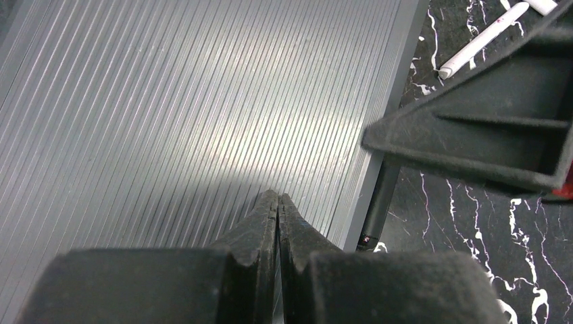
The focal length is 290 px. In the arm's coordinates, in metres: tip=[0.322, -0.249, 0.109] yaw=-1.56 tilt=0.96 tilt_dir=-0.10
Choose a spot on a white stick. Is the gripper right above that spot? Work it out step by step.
White stick: pixel (460, 59)
Where the gripper would land: (276, 199)
Error right in the picture: about 0.192 m
Error up in the picture: about 0.129 m
Picture right, in the arm's axes = (cos(yaw), sin(yaw)) = (cos(-1.56), sin(-1.56)) = (0.011, -1.000)
Picture up, in the arm's axes = (-sin(yaw), cos(yaw)) = (1.000, 0.011)
Move = error right * picture right + error up * picture up = 0.192 * (0.011, -1.000) + 0.129 * (1.000, 0.011) = (0.131, -0.191) m
Target = tip + move = (0.322, -0.249) + (0.131, -0.191) = (0.453, -0.440) m
Distance to move = sqrt(0.131^2 + (-0.191)^2) = 0.232 m
Lined up (within 0.02 m)? 0.232 >= 0.02, so no
